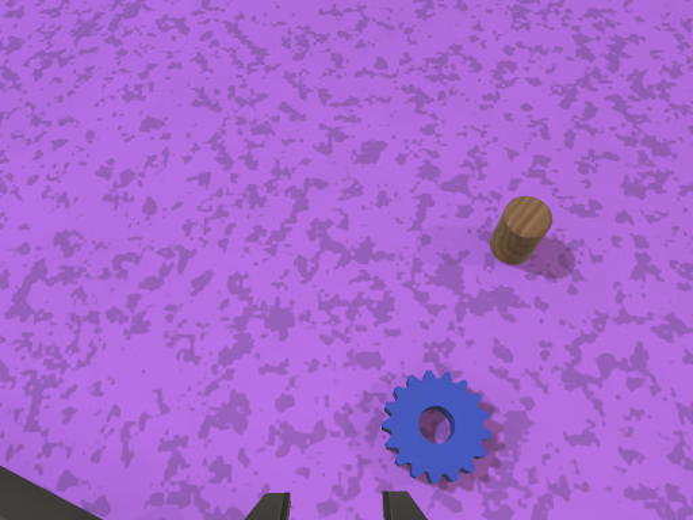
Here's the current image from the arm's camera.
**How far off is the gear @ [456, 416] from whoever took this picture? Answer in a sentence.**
The camera is 7.5in from the gear @ [456, 416].

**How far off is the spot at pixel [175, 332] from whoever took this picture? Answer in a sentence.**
The camera is 8.6in from the spot at pixel [175, 332].

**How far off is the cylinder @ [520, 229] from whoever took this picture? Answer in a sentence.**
The camera is 7.9in from the cylinder @ [520, 229].

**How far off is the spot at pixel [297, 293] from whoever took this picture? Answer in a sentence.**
The camera is 8.8in from the spot at pixel [297, 293].

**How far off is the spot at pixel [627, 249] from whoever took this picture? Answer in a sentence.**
The camera is 9.0in from the spot at pixel [627, 249].

